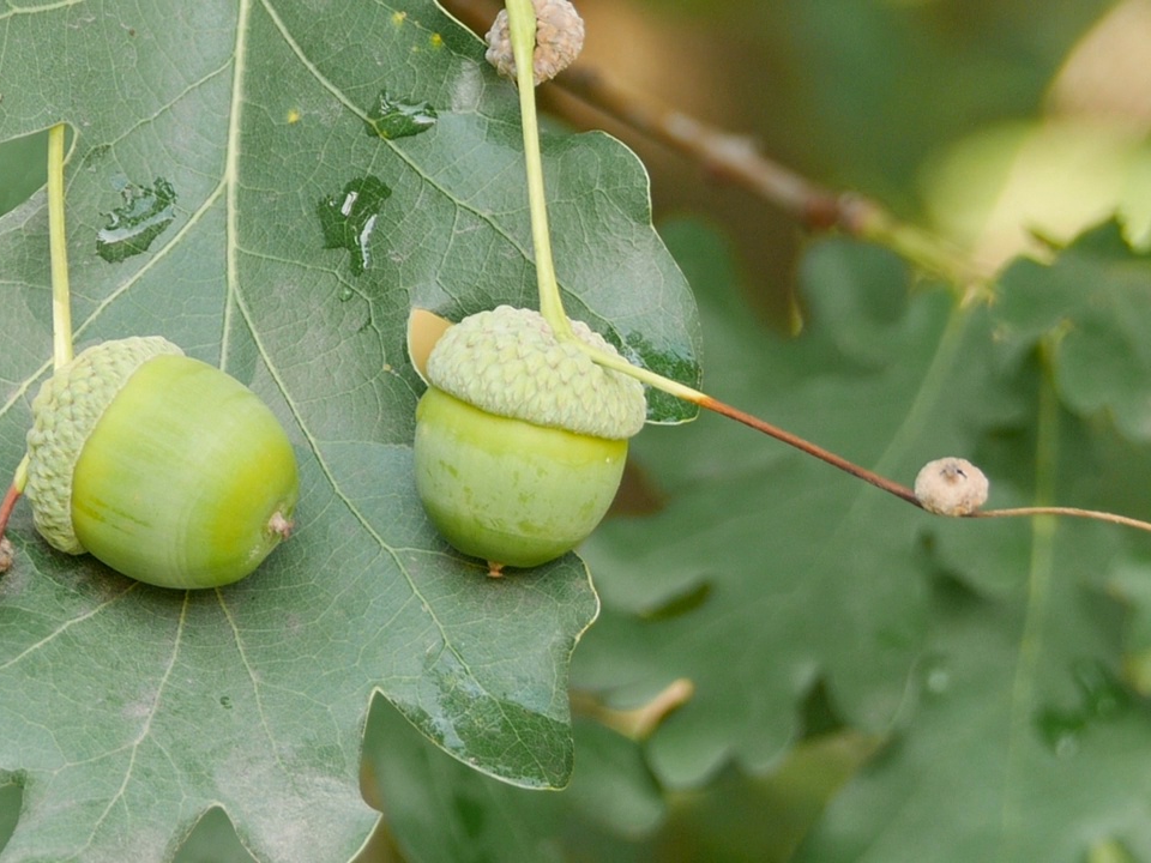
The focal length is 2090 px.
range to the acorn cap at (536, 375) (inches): 6
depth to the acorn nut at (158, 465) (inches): 6
